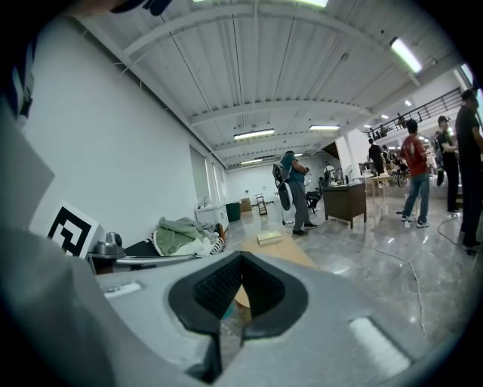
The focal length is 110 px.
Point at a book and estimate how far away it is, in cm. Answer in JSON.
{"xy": [267, 238], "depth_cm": 97.0}
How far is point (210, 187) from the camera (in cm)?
393.4
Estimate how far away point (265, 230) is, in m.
2.505
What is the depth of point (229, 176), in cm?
488.8
